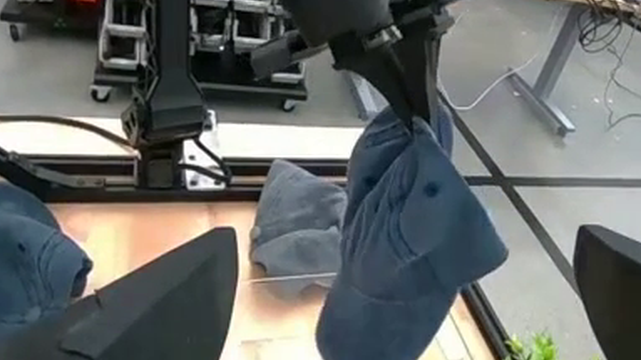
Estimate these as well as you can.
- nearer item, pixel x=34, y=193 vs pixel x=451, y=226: pixel x=451, y=226
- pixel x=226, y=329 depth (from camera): 10.1 cm
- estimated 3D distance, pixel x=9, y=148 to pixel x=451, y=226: 62.4 cm
